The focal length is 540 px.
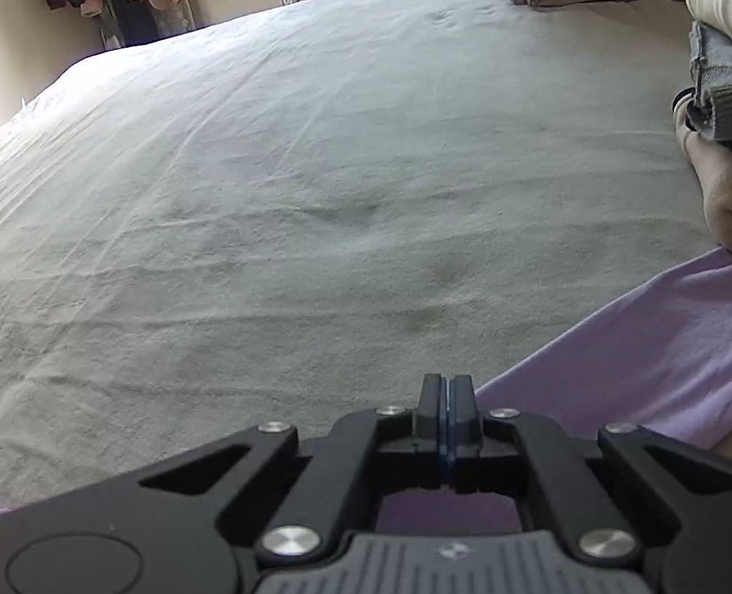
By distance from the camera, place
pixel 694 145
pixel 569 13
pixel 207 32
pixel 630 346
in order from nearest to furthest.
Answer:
pixel 630 346 < pixel 694 145 < pixel 569 13 < pixel 207 32

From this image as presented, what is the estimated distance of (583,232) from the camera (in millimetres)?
306

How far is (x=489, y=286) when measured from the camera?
297 millimetres

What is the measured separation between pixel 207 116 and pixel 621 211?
56.4cm

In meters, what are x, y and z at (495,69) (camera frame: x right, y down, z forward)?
(0.138, -0.252, 0.545)

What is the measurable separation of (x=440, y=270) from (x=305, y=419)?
0.401ft

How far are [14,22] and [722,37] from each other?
2.636 meters

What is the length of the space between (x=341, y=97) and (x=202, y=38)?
89.5 centimetres

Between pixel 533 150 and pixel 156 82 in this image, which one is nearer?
pixel 533 150

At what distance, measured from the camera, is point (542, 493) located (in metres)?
0.070

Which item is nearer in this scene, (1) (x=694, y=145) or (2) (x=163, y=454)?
(2) (x=163, y=454)

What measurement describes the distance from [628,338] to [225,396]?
0.213 meters

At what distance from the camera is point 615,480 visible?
76 mm

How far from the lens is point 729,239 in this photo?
252 mm

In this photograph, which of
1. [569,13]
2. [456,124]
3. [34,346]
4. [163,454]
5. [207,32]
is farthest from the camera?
[207,32]

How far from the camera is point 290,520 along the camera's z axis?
2.57 inches

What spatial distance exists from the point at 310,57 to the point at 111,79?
0.729m

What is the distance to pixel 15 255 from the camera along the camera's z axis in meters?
0.533

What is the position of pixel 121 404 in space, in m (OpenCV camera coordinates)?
(-0.153, 0.068, 0.307)

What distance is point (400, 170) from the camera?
1.394 ft

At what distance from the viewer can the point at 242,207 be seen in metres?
0.449

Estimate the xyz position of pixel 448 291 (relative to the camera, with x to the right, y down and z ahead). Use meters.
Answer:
(0.047, -0.003, 0.305)

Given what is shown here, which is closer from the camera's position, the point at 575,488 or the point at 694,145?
the point at 575,488
